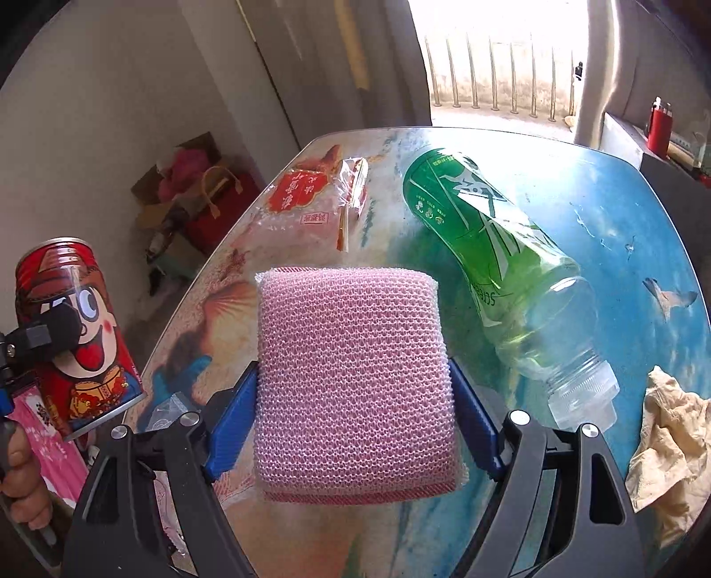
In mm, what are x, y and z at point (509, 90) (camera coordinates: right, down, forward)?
(1130, -1478, 1339)

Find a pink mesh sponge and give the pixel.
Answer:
(356,383)

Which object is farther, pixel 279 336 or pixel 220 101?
pixel 220 101

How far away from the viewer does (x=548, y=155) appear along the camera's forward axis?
0.283 meters

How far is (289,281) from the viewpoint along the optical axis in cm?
11.5

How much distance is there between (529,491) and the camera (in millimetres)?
42

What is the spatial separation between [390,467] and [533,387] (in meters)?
0.127

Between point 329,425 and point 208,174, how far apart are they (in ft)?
3.599

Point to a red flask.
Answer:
(660, 125)

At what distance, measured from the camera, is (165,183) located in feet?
3.356

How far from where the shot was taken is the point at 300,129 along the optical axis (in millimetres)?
1131

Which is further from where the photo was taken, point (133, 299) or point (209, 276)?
point (133, 299)

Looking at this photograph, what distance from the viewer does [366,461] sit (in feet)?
0.265

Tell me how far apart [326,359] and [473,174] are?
0.171 m

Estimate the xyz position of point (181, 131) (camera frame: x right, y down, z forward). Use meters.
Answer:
(-0.823, -0.779, 0.950)

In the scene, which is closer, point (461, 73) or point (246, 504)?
point (246, 504)

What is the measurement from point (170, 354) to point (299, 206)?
0.705 ft

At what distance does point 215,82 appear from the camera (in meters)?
0.714

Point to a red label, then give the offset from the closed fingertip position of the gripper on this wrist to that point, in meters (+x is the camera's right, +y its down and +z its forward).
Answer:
(302, 196), offset (-0.054, -0.139, 0.142)

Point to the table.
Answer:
[622,214]

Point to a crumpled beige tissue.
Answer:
[666,449]

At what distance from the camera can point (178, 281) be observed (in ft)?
3.832

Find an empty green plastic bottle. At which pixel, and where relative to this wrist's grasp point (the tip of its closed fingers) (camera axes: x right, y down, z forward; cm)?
[498,254], offset (8.2, -6.0, 1.3)
